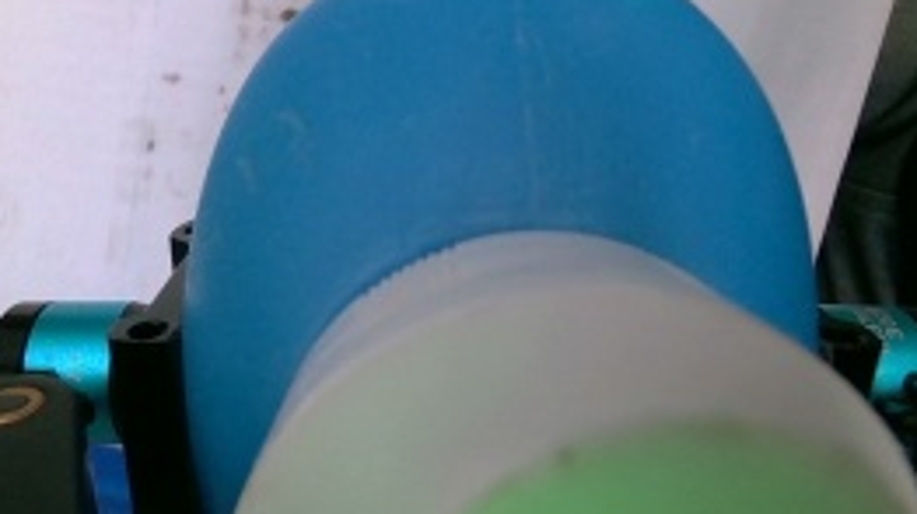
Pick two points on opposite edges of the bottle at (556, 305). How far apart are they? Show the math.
Physical size ≈ 8.1 cm
Edge pixels: (187, 305), (813, 305)
Size in pixels = 813 − 187 = 626 px
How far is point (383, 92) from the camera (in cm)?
9.2
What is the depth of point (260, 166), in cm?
9.6
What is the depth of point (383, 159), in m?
0.09
